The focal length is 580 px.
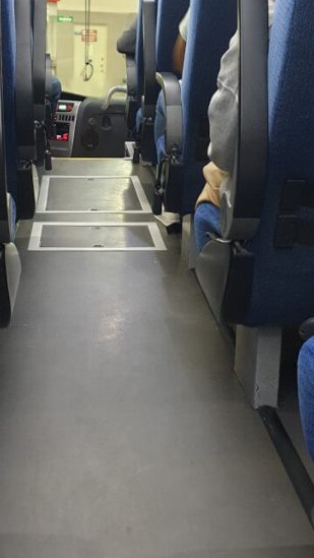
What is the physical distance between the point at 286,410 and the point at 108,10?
24.3ft

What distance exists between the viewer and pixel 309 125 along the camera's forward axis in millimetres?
1135

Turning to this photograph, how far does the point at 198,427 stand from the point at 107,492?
12.9 inches

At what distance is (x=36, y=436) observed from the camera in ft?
4.88

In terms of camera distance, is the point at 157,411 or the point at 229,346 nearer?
the point at 157,411

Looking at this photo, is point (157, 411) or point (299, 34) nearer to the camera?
point (299, 34)

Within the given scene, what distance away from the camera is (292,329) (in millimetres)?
1834

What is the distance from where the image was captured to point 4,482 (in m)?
1.34

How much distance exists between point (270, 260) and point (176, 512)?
0.58 m

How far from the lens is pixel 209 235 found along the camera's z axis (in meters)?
1.62

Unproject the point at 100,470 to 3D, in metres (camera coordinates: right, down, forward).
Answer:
(-0.14, 0.44, 1.39)

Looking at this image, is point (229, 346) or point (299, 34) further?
point (229, 346)

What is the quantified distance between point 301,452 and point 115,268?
51.0 inches

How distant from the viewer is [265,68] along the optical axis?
1207 millimetres

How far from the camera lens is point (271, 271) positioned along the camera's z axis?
53.5 inches

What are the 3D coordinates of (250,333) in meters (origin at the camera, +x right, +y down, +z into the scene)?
(0.25, 0.15, 1.64)

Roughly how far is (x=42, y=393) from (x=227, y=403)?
0.52 metres

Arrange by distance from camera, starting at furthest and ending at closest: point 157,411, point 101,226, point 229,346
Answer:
point 101,226, point 229,346, point 157,411

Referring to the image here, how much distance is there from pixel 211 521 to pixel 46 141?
10.7 ft

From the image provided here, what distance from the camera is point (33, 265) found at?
2.58 metres

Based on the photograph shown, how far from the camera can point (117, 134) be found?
23.3ft

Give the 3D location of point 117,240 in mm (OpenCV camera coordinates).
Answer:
(-204, -200, 2956)

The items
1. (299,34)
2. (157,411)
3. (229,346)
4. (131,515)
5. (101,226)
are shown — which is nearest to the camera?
(299,34)
